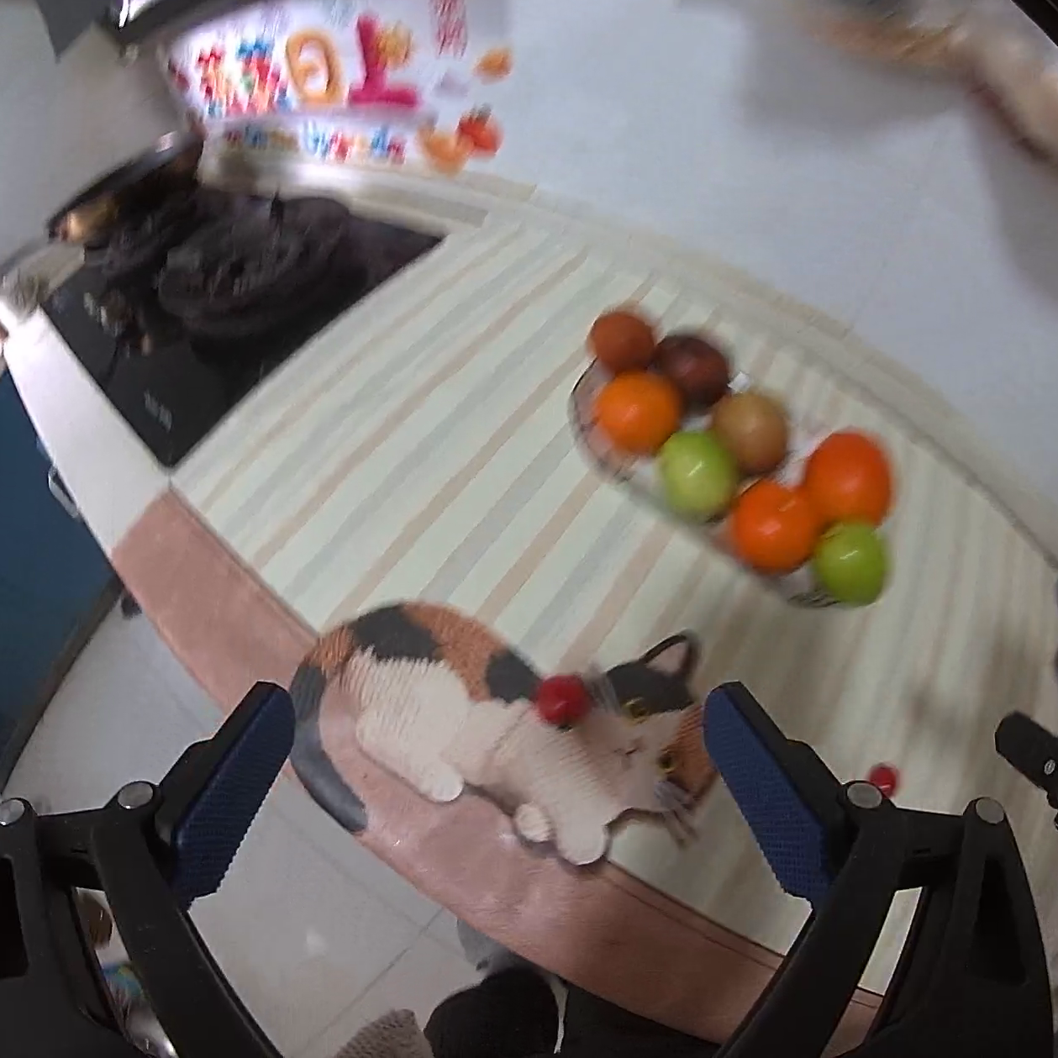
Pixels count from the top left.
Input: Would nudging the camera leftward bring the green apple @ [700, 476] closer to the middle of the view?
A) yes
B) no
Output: B
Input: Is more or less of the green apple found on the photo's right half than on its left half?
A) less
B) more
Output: B
